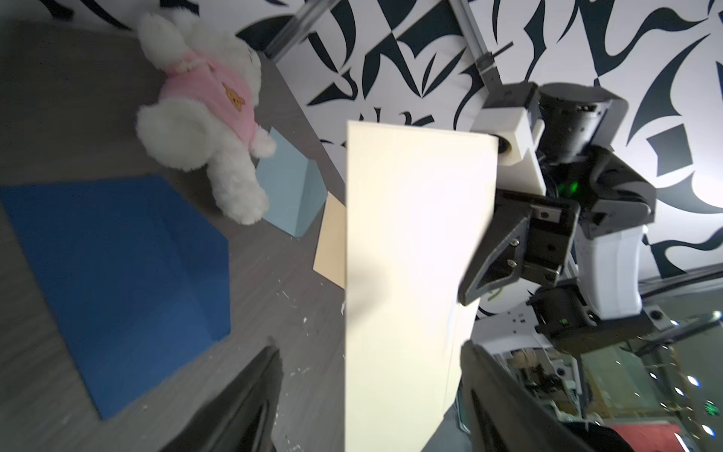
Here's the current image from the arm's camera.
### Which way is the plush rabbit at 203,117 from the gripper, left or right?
Going by the photo, left.

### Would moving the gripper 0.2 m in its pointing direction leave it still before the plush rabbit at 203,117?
yes

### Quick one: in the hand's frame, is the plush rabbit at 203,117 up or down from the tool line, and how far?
Shift 0.053 m up.

